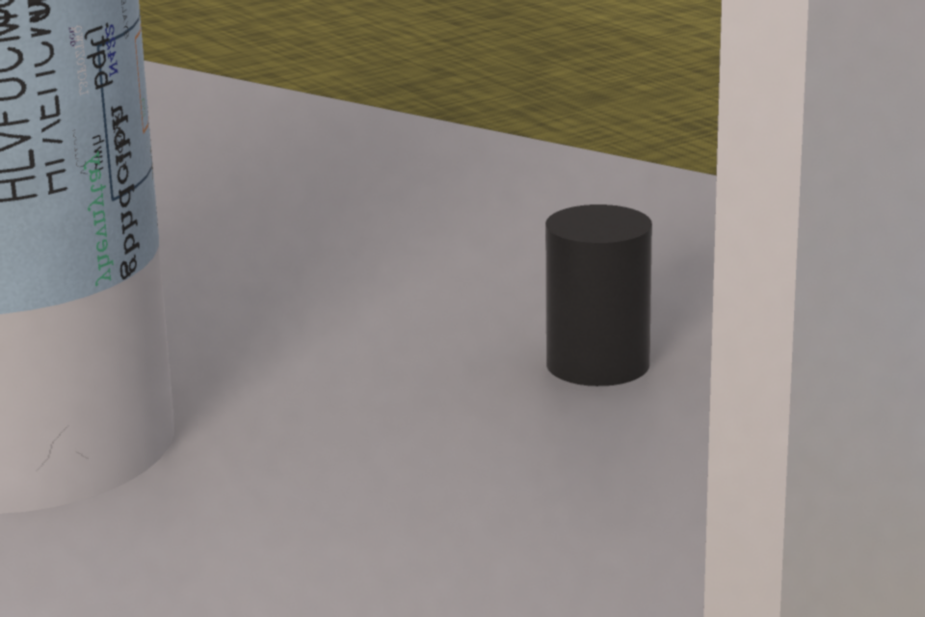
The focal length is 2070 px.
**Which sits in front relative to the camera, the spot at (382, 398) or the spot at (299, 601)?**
spot at (299, 601)

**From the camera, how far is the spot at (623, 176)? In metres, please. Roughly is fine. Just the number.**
0.54

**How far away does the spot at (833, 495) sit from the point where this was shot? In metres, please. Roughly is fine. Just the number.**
0.20

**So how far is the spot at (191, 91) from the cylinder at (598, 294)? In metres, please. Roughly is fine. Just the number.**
0.24

